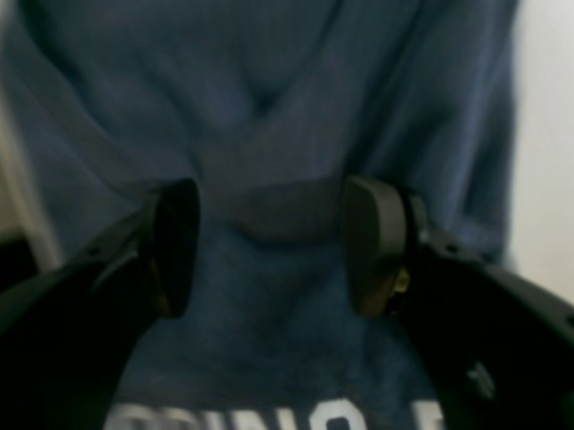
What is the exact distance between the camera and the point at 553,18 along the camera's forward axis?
12.2 centimetres

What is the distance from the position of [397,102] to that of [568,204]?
8.6cm

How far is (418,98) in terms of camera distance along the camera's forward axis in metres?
0.119

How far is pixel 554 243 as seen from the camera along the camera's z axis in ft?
0.464

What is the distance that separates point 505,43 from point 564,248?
9.0 centimetres

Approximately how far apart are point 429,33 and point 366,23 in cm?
2.2

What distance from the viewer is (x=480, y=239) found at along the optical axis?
12.9cm

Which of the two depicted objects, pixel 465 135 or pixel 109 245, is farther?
pixel 465 135

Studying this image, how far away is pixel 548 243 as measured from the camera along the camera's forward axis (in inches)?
5.57

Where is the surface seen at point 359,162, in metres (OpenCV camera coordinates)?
(0.028, -0.020, 0.128)

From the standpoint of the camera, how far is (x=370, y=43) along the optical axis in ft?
0.394

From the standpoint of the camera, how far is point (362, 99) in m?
0.124

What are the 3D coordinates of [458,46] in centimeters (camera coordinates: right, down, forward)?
(5.9, -5.8, 11.3)

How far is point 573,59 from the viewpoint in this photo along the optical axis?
123 mm

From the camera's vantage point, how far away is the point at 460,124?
118mm

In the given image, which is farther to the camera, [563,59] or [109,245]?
[563,59]

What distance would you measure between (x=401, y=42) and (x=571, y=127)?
0.250ft

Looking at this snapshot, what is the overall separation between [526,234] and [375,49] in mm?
97

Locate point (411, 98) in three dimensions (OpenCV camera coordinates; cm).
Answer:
(4.5, -4.2, 12.0)
